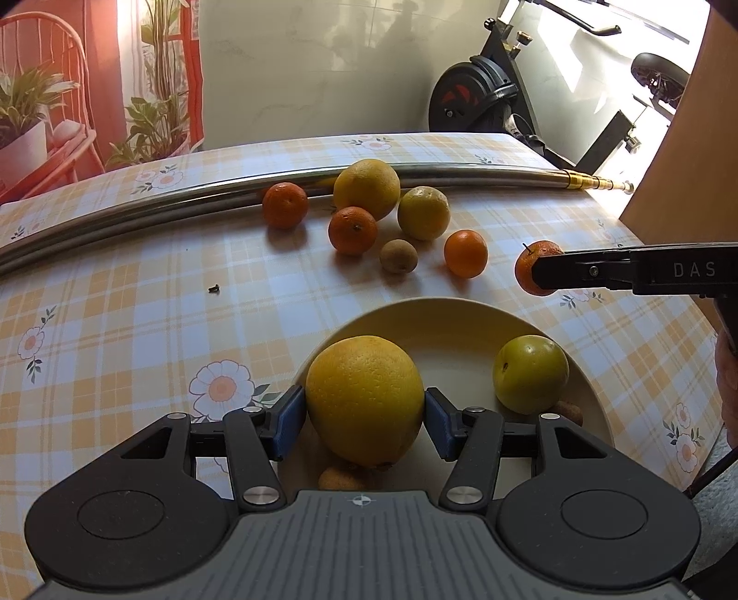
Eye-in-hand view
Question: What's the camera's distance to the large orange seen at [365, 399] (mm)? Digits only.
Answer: 126

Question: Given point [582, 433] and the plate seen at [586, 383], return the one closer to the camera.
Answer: point [582, 433]

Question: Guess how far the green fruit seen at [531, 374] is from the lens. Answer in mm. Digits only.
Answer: 171

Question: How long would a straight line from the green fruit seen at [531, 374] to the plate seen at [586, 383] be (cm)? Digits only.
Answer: 5.7

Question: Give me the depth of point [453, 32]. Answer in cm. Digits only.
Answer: 111.5

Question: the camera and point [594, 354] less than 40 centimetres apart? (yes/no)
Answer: yes

